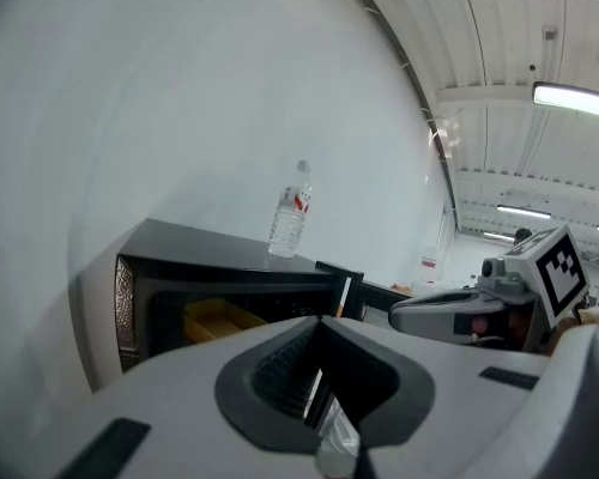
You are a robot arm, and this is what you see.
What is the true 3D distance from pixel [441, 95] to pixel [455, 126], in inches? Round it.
About 25in.
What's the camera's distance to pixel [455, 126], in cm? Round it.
154cm, roughly.
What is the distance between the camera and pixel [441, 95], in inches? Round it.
I'd estimate 46in.
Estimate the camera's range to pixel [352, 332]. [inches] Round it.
About 3in from the camera.
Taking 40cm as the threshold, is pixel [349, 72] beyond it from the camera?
yes
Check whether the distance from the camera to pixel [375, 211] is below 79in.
yes
